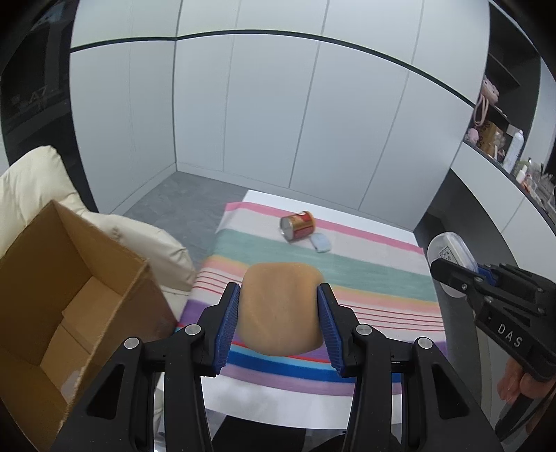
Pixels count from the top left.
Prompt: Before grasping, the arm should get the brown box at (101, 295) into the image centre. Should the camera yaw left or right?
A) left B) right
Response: A

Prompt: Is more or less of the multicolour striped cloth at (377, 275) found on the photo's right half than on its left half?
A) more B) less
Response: A

